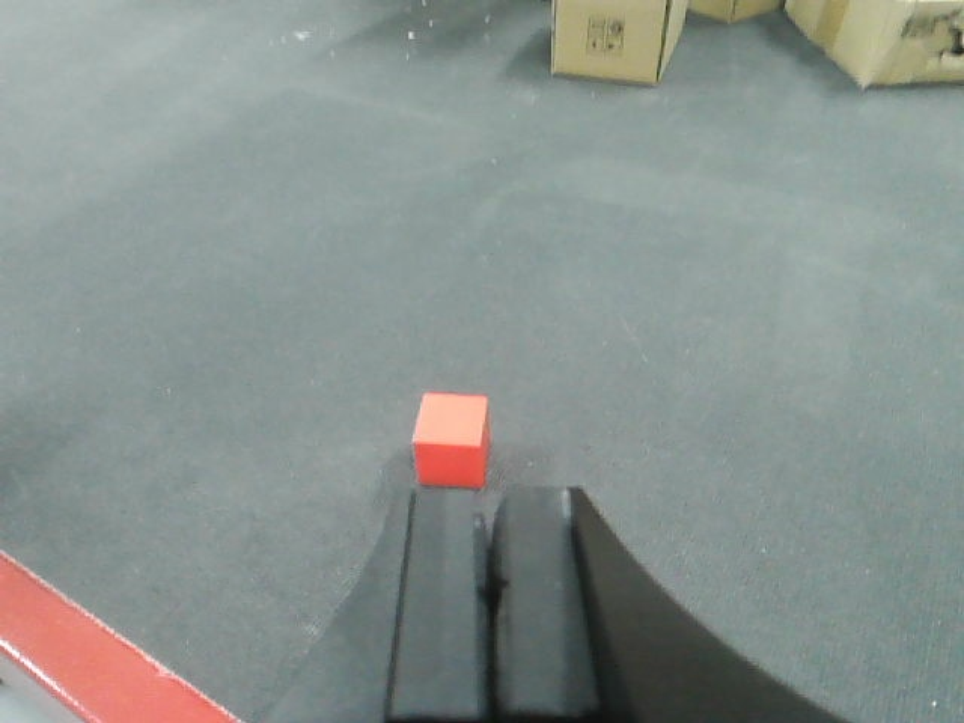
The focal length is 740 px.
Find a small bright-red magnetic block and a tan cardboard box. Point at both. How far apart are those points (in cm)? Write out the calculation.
Small bright-red magnetic block: at (449, 440), depth ≈ 37.7 cm
Tan cardboard box: at (604, 38), depth ≈ 74.8 cm
Gap in the image plane ≈ 37.8 cm
Depth gap = 74.8 - 37.7 = 37.1 cm
Total distance = √(gap in the image plane² + depth gap²) = √(37.8² + 37.1²) = 53.0 cm
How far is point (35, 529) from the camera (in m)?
0.384
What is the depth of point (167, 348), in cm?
48.9
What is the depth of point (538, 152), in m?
0.671
